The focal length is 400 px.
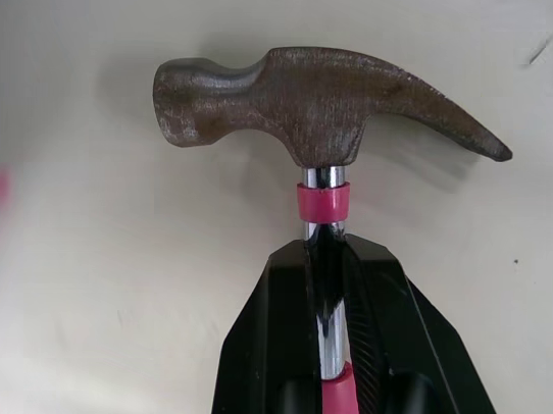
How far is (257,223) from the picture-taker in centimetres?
10.8

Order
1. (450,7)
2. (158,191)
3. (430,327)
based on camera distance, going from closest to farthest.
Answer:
(430,327) → (450,7) → (158,191)

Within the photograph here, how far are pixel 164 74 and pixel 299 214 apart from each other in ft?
0.14

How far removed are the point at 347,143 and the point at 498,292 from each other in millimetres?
57

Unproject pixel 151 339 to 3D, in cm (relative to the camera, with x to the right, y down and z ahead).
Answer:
(-3.9, 4.1, 12.6)

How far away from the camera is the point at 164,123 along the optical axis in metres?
0.09

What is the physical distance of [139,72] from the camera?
4.02 inches

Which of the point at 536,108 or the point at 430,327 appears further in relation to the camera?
the point at 536,108

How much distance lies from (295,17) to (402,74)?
29 mm

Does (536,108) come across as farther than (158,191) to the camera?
No

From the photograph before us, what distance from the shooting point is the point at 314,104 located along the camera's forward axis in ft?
0.28

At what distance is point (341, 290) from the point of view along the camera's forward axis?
0.309 ft

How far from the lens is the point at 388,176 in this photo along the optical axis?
0.10 meters

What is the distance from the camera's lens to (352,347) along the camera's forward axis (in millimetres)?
82

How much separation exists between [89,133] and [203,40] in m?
0.04

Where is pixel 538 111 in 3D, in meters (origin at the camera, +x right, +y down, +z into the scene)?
(0.060, -0.022, 0.089)

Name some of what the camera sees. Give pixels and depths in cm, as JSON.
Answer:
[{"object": "hammer", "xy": [316, 103], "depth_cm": 8.4}]

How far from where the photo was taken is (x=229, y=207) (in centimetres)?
10.8
